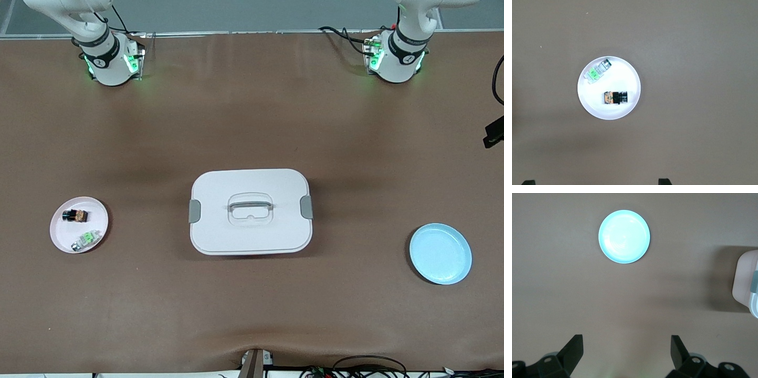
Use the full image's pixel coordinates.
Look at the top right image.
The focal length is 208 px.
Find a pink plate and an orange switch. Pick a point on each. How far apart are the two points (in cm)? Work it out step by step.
Pink plate: at (625, 77), depth ≈ 61.6 cm
Orange switch: at (615, 96), depth ≈ 61.6 cm
Offset in the image plane ≈ 6.4 cm
Depth offset = 61.6 - 61.6 = 0.0 cm
Total distance = √(offset in the image plane² + depth offset²) = √(6.4² + 0.0²) = 6.4 cm
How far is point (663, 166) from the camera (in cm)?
65.0
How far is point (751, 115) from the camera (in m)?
0.619
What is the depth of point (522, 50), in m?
0.618
